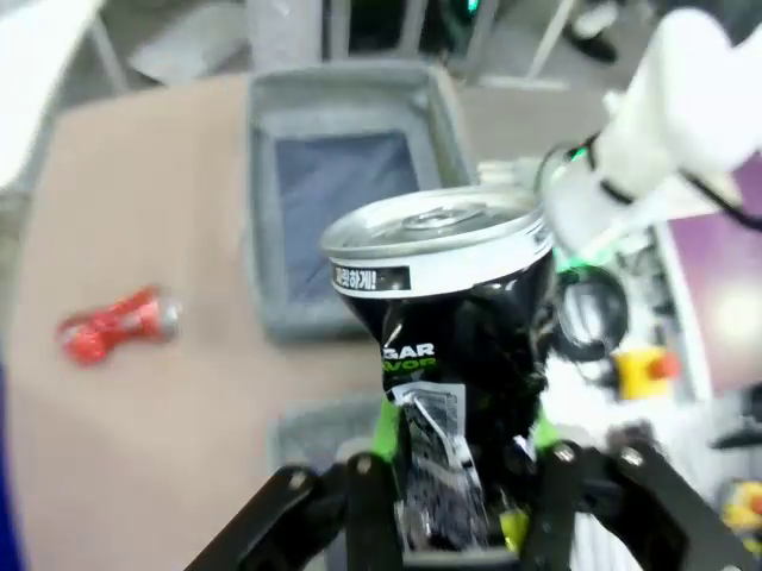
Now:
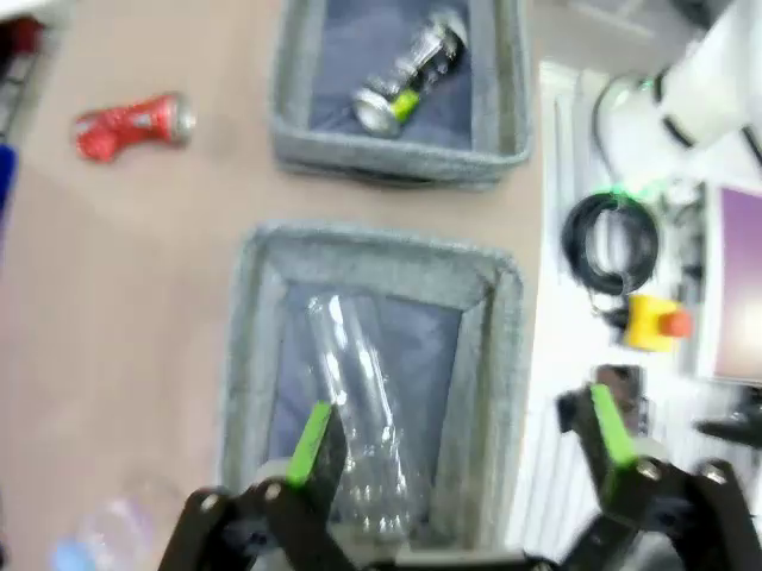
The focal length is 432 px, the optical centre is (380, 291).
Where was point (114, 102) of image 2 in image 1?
[97, 304]
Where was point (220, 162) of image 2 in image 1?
[214, 349]
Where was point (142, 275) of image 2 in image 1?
[166, 470]
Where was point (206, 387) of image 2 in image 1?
hidden
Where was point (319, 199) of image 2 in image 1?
[317, 366]
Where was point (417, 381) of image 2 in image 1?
hidden
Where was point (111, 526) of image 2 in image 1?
out of view
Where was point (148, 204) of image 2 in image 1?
[154, 400]
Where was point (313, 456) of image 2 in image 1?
on the gripper
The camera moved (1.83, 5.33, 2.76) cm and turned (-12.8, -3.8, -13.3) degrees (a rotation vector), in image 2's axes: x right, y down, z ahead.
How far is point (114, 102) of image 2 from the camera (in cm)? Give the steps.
Same point in image 1: (97, 304)
Lens distortion: too large to triangulate
Estimated depth ≈ 35.9 cm
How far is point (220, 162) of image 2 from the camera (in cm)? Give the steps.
Same point in image 1: (214, 349)
Lens distortion: too large to triangulate
Estimated depth ≈ 38.0 cm
